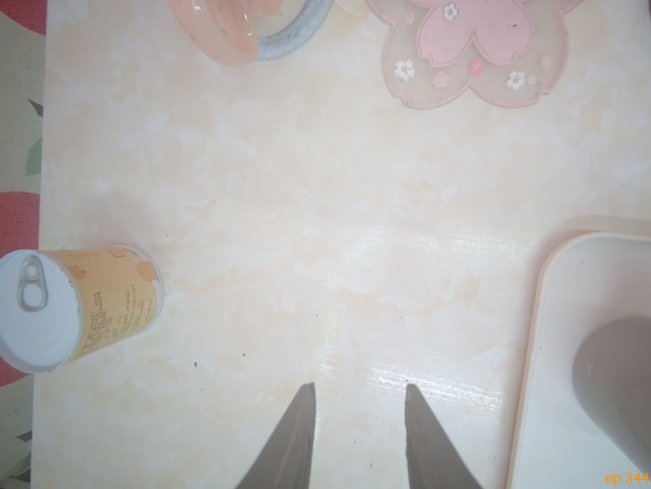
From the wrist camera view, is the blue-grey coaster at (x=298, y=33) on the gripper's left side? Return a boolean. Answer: True
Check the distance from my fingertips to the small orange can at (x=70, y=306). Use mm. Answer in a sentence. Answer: The separation between the fingertips and the small orange can at (x=70, y=306) measures 195 millimetres.
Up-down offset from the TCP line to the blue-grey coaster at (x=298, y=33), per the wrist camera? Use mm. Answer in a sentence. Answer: In the wrist view, the vertical jog that puts the tool tip in line with the blue-grey coaster at (x=298, y=33) is 123 millimetres up.
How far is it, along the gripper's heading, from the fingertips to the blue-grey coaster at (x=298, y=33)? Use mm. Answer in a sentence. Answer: The gripper's remaining advance to be level with the blue-grey coaster at (x=298, y=33) is 176 millimetres.
